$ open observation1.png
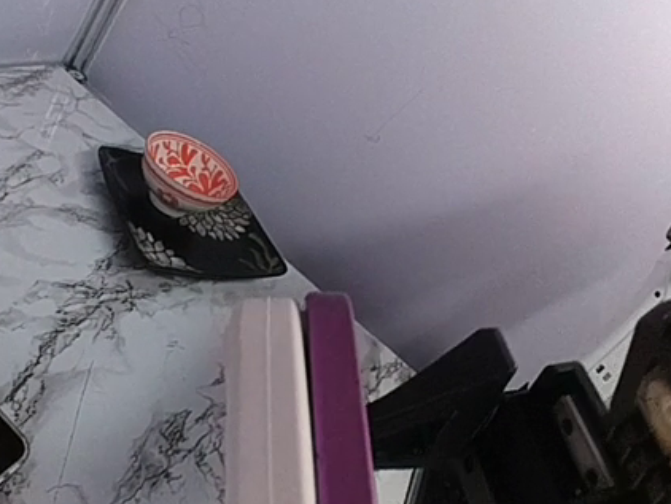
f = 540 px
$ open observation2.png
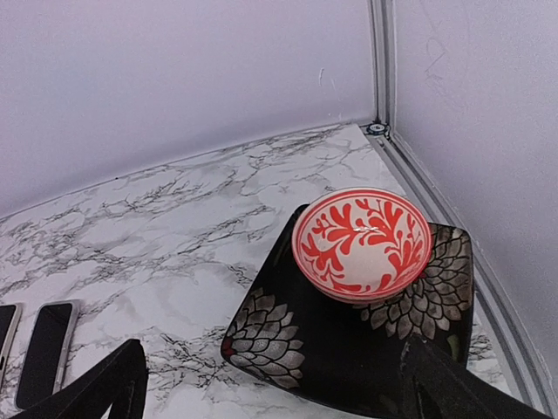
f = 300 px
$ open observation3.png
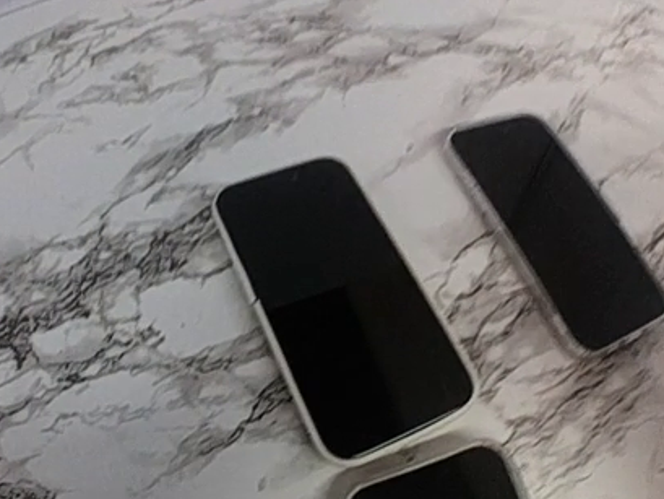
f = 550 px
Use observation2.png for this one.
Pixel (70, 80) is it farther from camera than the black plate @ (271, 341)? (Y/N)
Y
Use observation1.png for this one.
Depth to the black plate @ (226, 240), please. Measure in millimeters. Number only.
604
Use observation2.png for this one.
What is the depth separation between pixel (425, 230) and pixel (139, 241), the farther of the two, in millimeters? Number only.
158
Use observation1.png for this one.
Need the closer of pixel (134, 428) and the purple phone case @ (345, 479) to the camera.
purple phone case @ (345, 479)
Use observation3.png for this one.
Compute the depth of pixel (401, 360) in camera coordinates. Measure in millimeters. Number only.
230
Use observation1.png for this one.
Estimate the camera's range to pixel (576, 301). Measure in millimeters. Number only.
668
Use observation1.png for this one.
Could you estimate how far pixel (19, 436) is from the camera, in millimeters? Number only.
284
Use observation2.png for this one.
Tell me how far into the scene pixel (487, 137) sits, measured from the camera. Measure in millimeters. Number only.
266
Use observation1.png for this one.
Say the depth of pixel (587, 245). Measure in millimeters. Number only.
644
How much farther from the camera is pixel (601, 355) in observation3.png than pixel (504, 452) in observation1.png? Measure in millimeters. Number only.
62
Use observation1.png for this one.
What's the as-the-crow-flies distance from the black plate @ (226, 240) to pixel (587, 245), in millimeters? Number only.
452
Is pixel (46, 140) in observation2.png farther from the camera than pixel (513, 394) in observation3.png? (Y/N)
Y
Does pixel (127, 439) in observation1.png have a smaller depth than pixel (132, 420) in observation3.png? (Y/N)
N
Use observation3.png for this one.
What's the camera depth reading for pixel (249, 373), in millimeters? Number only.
236
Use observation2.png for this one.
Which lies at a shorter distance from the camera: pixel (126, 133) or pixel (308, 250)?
pixel (308, 250)
